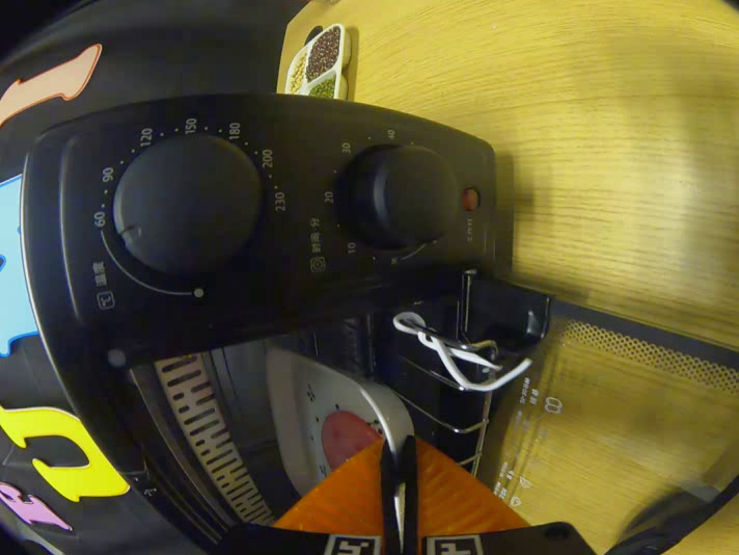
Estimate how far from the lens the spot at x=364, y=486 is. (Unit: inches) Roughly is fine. 4 inches.
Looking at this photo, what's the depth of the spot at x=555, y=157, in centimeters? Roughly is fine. 14 centimeters.
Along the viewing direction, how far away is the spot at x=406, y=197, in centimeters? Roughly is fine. 10 centimeters.
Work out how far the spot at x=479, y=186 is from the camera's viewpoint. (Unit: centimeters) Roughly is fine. 14 centimeters.
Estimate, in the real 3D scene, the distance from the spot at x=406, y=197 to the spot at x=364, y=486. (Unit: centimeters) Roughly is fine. 11 centimeters.
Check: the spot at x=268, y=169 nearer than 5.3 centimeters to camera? No.
